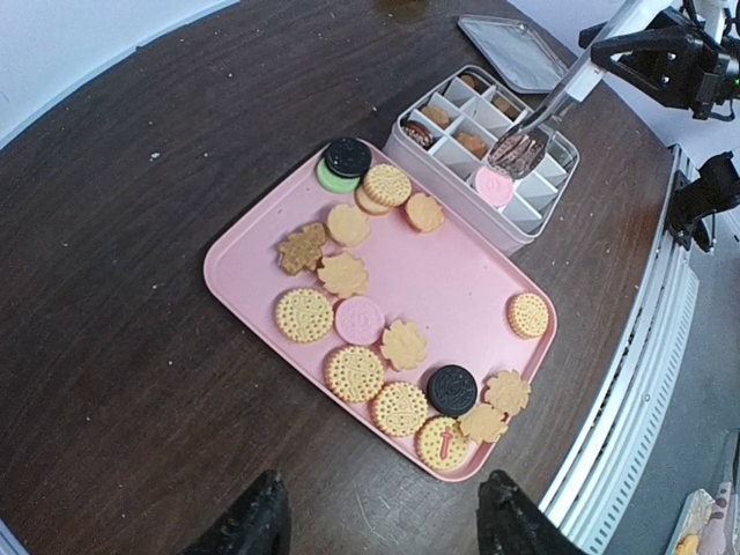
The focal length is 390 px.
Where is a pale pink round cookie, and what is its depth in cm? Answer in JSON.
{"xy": [359, 318], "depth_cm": 33.4}
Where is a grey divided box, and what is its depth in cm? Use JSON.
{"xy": [483, 110], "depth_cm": 42.0}
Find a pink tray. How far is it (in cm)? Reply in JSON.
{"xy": [445, 280], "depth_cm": 37.4}
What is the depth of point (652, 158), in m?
0.587
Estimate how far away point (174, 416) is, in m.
0.275
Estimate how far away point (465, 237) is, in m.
0.395
